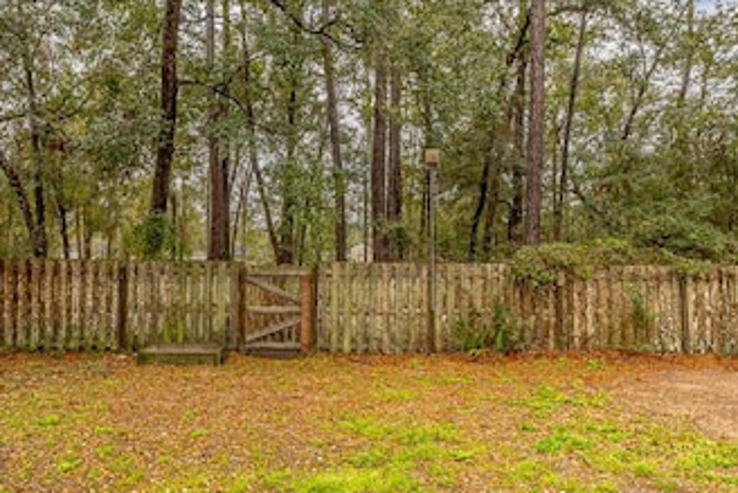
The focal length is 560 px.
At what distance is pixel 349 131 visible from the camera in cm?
1552

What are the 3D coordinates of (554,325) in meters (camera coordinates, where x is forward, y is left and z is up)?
(8.70, -2.73, -1.20)

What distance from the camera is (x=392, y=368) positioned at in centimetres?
746

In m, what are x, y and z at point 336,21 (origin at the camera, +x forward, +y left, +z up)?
(8.71, 0.56, 3.47)

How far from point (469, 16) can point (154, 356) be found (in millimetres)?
9194

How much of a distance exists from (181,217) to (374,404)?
1559cm

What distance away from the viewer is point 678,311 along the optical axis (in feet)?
28.6

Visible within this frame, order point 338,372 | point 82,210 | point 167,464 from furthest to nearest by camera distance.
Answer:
point 82,210
point 338,372
point 167,464

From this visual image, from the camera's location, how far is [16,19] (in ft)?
26.6

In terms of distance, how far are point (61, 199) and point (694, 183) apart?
13879 mm

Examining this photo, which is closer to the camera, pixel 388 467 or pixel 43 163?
pixel 388 467

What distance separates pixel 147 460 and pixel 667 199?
36.3ft

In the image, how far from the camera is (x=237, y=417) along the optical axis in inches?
194

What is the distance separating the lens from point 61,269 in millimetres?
7802

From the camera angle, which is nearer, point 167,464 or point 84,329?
point 167,464

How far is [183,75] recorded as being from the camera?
9464 millimetres

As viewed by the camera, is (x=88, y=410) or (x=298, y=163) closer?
(x=88, y=410)

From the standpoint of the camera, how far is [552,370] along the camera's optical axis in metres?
7.55

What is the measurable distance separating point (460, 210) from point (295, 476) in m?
11.4

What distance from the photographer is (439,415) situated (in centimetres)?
520

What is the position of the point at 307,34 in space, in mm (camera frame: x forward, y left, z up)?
(9569, 1118, 3605)

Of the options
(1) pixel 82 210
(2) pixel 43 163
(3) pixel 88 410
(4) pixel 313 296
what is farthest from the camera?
(1) pixel 82 210

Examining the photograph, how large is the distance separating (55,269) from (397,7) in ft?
21.3
